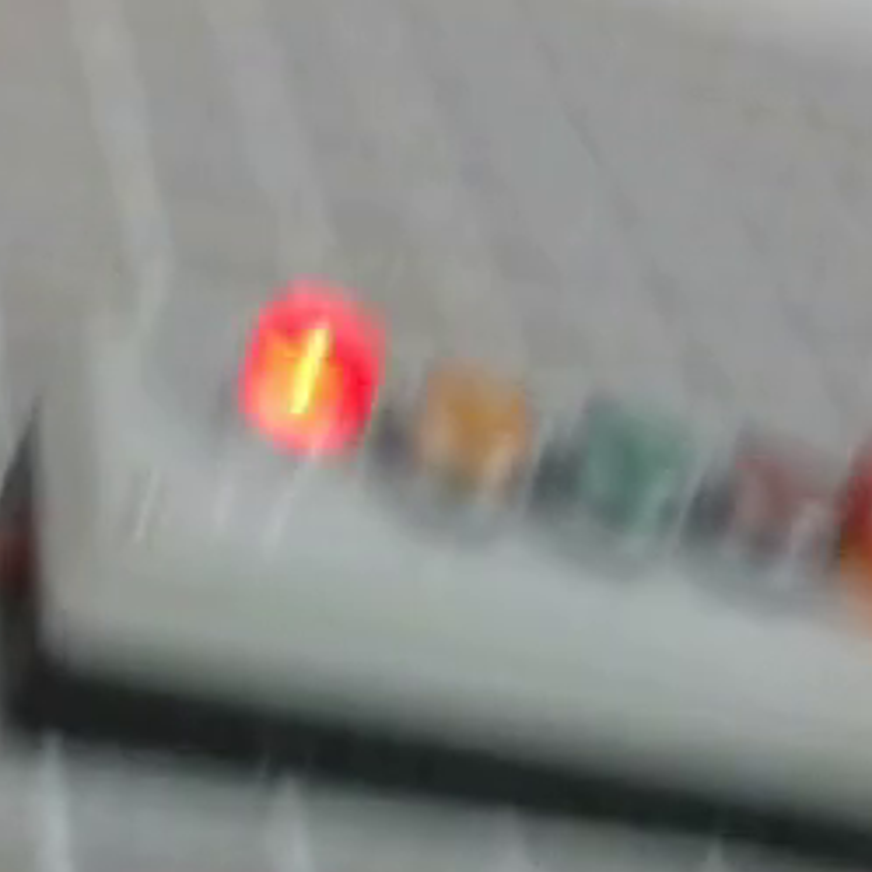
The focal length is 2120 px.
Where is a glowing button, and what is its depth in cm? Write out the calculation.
Location: (313, 351)
Endpoints: (247, 354), (376, 386)
Size in pixels = √((376 − 247)² + (386 − 354)²) = 133 px
Physical size ≈ 2.3 cm
Depth = focal length × physical size / size in pixels = 2120 × 2.3 / 133 = 36.7 cm
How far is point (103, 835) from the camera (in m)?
0.39
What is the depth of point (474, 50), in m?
0.67
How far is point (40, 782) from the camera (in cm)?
39.2
